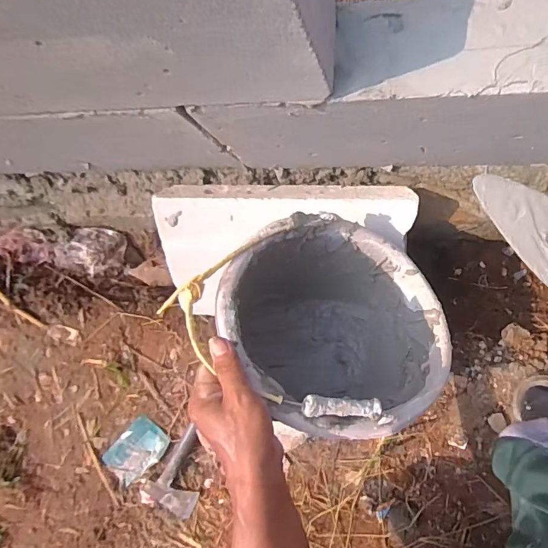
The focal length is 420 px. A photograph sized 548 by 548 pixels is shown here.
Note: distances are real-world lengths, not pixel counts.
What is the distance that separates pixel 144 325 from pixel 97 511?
35.7cm

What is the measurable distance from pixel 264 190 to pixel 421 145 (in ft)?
0.781

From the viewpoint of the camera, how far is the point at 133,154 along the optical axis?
698 mm

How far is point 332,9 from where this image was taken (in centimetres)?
42.5

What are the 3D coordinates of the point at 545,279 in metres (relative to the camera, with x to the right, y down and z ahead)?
(0.254, 0.005, 0.357)

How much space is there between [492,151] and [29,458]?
3.171ft

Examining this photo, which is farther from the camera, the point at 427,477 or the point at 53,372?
the point at 53,372

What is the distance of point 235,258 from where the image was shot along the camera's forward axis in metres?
0.442

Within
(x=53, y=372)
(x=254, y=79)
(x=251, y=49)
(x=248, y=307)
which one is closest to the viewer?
(x=251, y=49)

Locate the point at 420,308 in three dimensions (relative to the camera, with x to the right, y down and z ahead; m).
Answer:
(0.200, 0.048, 0.543)

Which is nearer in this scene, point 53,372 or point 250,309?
point 250,309

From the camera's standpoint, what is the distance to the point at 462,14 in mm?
406

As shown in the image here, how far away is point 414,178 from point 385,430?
382 mm

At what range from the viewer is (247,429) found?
34.3 cm

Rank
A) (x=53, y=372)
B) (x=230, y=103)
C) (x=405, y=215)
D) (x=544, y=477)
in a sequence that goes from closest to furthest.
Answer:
(x=544, y=477) → (x=230, y=103) → (x=405, y=215) → (x=53, y=372)

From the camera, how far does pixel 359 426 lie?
1.287ft

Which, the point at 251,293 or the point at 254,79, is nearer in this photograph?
the point at 254,79

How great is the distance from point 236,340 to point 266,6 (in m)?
0.260

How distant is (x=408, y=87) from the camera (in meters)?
0.420

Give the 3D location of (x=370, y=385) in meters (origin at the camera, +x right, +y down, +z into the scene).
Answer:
(0.140, 0.160, 0.574)

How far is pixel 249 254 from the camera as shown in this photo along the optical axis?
0.452 meters

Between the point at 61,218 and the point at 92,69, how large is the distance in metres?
0.557

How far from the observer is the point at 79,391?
826mm
